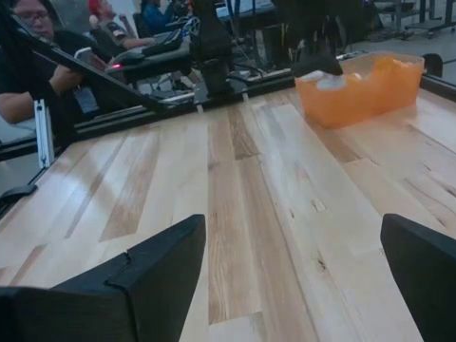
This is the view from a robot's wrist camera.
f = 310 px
> find the forward offset of the orange basket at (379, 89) from the fingertips along the gripper's pointing direction
(in cm) A rough figure will do. Tell me briefly.
40 centimeters in the pointing direction.
> what in-plane offset gets the end effector aligned with the orange basket in the wrist cam view
(in cm) A rough figure will do. Reply in plain English.
Needs 17 centimeters to the right and 1 centimeter up to point at the orange basket.
